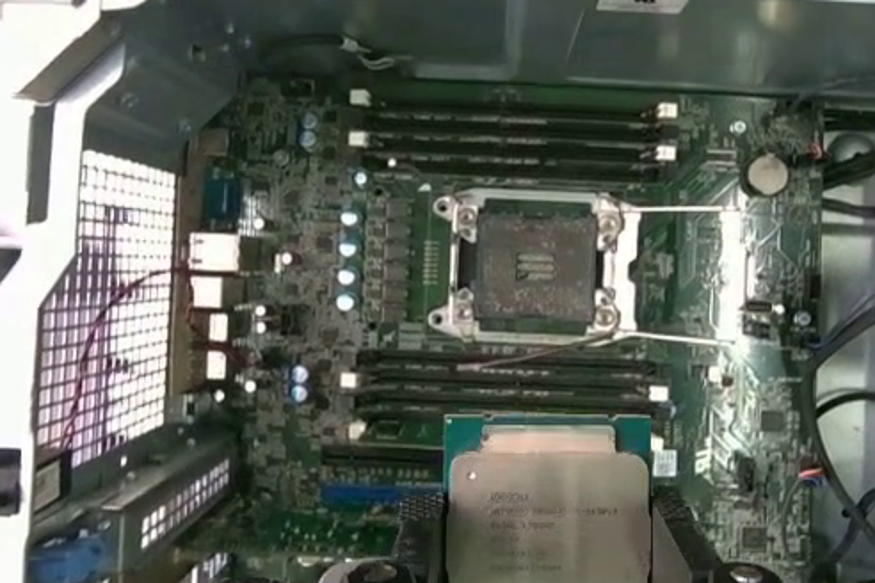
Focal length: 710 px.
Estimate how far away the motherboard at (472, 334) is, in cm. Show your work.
Physical size ~ 29.5 cm
Edge pixels: (204, 331), (809, 339)
Size in pixels = sqrt((809 - 204)**2 + (339 - 331)**2) = 605 px
Depth = focal length * physical size / size in pixels = 710 * 29.5 / 605 = 34.6 cm
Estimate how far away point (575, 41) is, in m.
0.286
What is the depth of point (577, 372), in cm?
34.9
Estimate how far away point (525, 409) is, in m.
0.347
